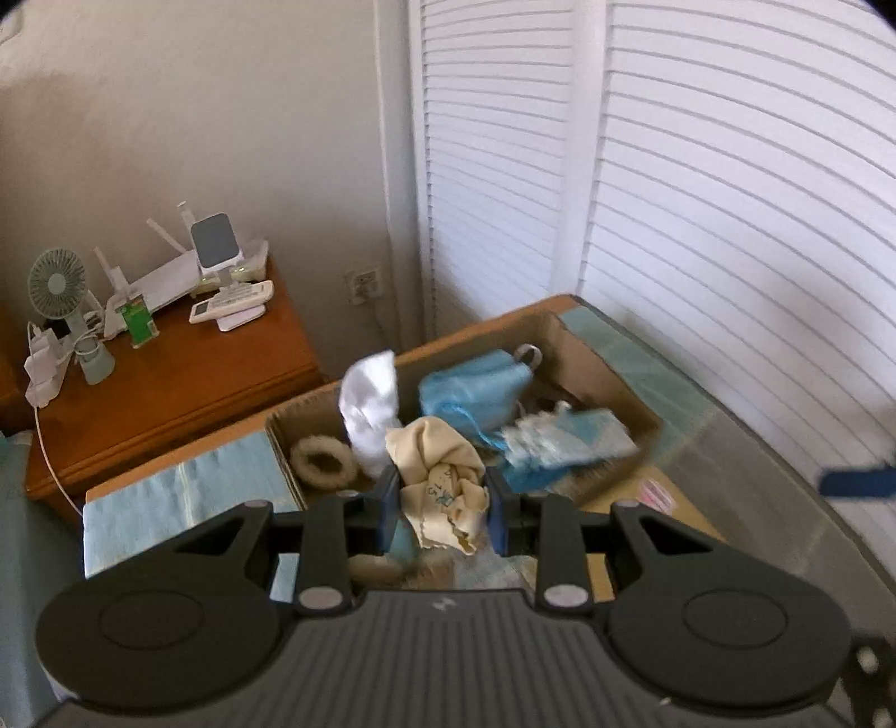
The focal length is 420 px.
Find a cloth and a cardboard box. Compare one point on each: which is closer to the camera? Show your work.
Cloth: pixel (443, 496), depth ≈ 13.6 cm
Cardboard box: pixel (570, 372), depth ≈ 32.4 cm
Comparison: 13.6 < 32.4
Closer to the camera: cloth
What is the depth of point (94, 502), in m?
0.268
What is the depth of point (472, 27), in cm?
46.5
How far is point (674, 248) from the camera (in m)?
0.344
